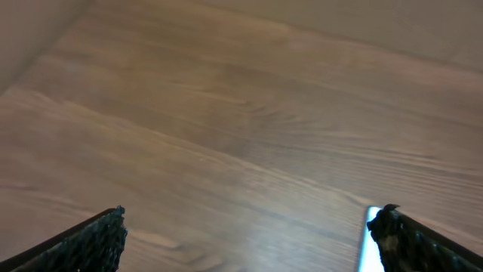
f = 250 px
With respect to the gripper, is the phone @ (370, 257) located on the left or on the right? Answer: right
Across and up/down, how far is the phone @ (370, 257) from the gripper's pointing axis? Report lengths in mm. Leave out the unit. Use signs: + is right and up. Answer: 193, -252
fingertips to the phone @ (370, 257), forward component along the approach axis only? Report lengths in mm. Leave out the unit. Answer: 179
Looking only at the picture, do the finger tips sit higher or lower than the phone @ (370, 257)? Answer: higher
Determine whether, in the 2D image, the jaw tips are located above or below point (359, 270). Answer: above
